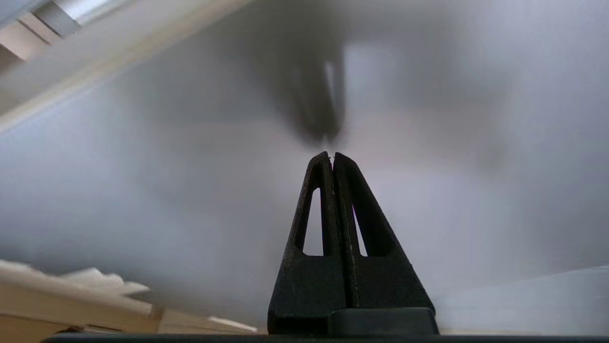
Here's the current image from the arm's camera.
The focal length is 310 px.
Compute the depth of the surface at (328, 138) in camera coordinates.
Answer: I'd say 122 millimeters.
